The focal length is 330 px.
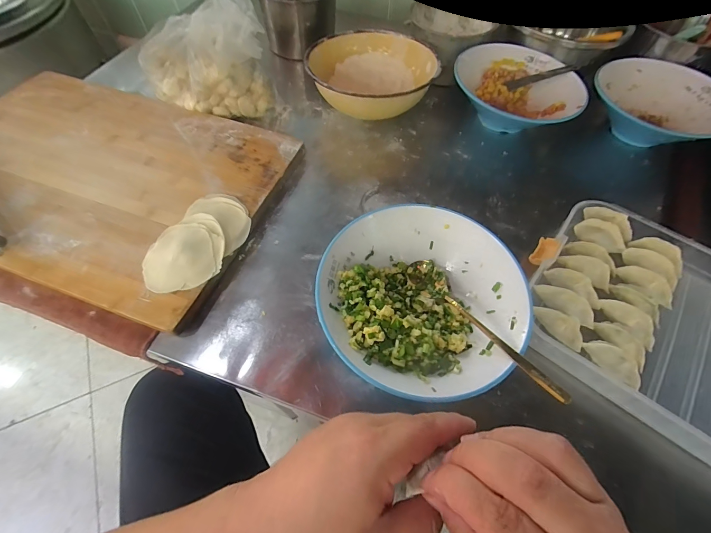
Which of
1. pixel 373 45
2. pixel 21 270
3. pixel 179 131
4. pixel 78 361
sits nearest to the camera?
pixel 21 270

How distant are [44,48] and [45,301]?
87.8 centimetres

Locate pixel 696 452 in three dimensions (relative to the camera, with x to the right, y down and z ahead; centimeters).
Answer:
(31.2, 17.1, 30.0)

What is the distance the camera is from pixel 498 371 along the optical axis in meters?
0.27

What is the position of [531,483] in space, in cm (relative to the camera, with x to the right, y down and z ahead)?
(8.2, 10.1, 15.2)

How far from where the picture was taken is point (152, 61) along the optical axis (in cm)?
50.4

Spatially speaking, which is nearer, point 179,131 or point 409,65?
point 179,131

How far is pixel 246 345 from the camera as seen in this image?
347 mm

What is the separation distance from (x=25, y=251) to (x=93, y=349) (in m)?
1.07

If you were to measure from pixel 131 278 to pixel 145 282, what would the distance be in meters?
0.02

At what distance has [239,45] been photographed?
0.47 m

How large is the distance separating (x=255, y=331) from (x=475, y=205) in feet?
1.09

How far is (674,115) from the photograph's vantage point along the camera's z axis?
545 millimetres

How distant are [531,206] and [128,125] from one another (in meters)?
0.61

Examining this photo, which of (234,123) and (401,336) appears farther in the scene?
(234,123)

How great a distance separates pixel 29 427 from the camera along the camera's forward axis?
1.05 m

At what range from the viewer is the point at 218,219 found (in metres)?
0.39

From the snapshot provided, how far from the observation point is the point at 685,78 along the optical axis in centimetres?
55.9

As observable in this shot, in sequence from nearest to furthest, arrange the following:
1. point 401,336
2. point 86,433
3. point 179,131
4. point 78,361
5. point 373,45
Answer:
point 401,336, point 179,131, point 373,45, point 86,433, point 78,361

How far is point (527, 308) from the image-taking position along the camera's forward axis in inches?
11.79

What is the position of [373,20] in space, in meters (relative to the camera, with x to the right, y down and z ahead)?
(0.043, -0.594, 0.790)

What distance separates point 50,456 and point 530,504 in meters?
1.43

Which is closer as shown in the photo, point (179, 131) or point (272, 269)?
point (272, 269)
